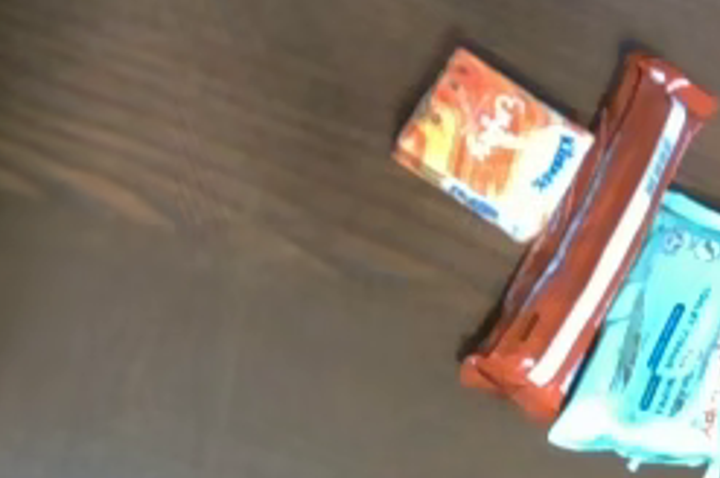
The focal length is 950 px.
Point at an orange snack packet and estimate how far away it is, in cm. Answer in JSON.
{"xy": [526, 359], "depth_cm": 41.4}
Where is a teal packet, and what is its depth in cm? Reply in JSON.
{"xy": [683, 327], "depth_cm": 41.3}
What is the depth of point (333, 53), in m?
0.439
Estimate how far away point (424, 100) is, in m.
0.413
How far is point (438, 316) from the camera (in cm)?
43.7
